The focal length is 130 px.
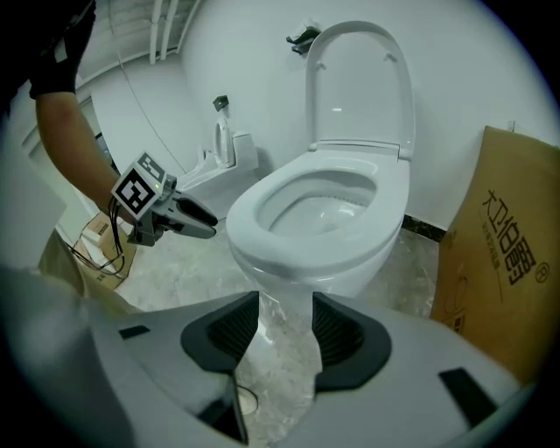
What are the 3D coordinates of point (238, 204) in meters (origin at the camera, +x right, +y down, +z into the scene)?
(-0.103, -0.058, 0.309)

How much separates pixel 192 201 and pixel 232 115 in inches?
60.37

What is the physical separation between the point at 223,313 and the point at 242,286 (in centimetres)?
67.0

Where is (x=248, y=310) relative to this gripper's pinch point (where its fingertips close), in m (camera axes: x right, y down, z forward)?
(-0.016, 0.005, -0.023)

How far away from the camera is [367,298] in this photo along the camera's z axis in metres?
0.457

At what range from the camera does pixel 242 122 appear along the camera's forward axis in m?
1.125

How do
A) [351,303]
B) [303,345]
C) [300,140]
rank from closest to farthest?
[351,303] → [303,345] → [300,140]

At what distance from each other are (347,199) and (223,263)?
77.2cm

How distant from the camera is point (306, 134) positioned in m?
0.482

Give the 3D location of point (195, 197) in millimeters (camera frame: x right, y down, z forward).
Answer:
(-697, -254, 956)

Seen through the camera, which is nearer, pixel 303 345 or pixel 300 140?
pixel 303 345

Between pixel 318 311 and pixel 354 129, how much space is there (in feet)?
1.876

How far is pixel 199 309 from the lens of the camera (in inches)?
2.41

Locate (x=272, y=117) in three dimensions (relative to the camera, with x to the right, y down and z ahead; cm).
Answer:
(-6.7, -87.7, 86.6)

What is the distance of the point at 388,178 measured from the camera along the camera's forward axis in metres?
0.253

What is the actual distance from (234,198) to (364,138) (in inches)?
42.71

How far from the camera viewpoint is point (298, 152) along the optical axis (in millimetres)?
923

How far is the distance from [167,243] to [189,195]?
130.9 cm

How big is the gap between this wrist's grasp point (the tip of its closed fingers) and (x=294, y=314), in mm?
494

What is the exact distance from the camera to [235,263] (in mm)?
771

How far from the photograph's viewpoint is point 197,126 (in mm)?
1719

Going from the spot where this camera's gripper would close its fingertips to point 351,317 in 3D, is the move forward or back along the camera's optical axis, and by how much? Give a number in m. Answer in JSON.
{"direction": "back", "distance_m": 0.054}

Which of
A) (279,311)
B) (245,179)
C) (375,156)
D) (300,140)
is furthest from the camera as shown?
(245,179)

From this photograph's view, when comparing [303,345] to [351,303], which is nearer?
[351,303]

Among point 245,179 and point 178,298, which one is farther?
point 245,179

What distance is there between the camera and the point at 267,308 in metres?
0.536

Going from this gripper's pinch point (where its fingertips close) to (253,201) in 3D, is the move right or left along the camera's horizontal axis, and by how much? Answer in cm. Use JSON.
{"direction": "left", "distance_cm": 5.9}
